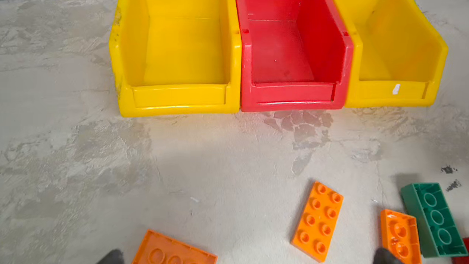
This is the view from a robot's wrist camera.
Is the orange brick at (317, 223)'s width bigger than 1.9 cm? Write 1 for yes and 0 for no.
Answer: 1
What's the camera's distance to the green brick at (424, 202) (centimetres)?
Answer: 25.4 cm
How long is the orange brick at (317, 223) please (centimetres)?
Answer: 6.2 cm
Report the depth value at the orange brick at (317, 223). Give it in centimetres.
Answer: 23.9 cm
